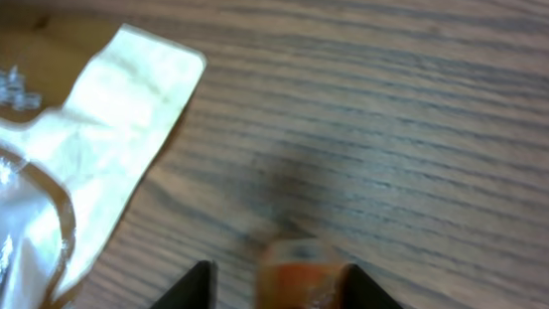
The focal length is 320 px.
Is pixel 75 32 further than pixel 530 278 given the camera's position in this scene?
Yes

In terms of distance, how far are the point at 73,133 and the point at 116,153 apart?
0.66 inches

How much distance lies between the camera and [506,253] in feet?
0.42

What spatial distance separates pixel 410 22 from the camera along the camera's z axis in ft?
0.48

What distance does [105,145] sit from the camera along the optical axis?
0.13 metres

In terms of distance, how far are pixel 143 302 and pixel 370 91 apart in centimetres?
13.5

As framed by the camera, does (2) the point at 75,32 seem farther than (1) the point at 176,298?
Yes

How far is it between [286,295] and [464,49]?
0.13 meters

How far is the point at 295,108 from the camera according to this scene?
14.4cm

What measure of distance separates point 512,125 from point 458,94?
1.03 inches

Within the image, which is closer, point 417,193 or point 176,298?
point 176,298

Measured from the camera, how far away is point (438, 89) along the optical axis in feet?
0.46

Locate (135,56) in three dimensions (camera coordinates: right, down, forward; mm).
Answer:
(-63, -45, 148)

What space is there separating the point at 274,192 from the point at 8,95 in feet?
0.37

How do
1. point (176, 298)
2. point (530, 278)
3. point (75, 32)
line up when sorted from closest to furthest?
point (176, 298) → point (530, 278) → point (75, 32)

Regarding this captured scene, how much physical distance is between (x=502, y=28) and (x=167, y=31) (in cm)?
15.4

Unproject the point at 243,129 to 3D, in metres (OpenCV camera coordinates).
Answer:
(-0.014, -0.011, 0.145)

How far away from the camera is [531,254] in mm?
127

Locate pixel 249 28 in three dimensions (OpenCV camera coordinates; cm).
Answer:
(-1.1, -5.9, 15.2)

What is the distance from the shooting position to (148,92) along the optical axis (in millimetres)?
140

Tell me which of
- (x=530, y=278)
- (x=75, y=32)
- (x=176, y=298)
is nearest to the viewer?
(x=176, y=298)

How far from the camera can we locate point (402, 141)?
0.14 metres

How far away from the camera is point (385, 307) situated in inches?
2.61
